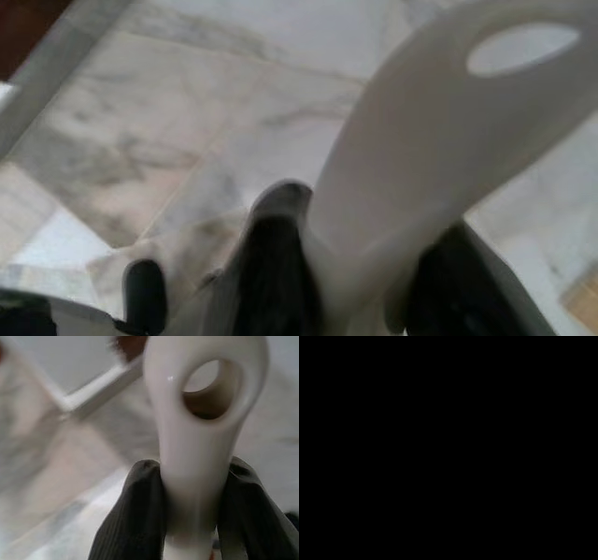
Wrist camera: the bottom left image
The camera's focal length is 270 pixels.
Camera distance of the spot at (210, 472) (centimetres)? Roughly 7.1 cm from the viewpoint.
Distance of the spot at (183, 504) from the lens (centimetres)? Roughly 7.9 cm.
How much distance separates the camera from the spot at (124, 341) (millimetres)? Somewhere near 520 mm.
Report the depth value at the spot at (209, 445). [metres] Roughly 0.065 m.
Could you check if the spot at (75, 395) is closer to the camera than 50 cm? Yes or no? No.
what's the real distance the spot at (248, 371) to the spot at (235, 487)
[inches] Looks like 1.2 in.
